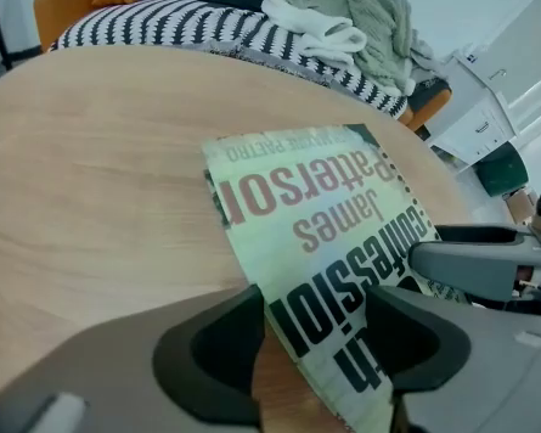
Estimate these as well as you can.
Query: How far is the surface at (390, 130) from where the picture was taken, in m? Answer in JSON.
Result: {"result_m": 0.256}
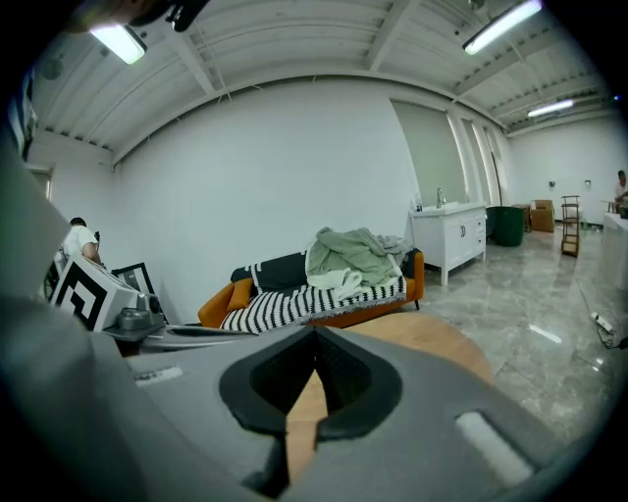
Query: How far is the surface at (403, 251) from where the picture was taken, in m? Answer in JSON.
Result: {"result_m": 1.018}
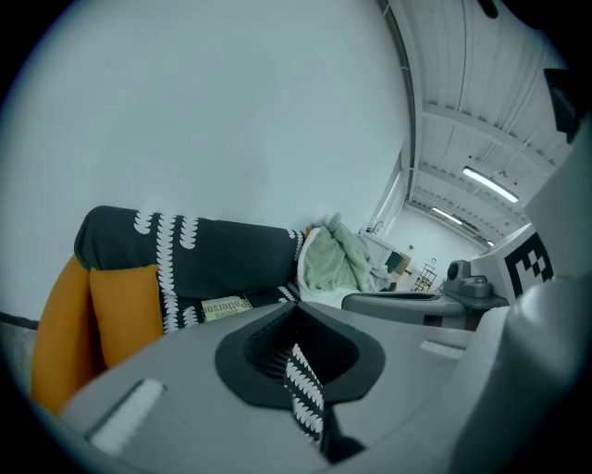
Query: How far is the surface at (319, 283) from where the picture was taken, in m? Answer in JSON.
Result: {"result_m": 0.621}
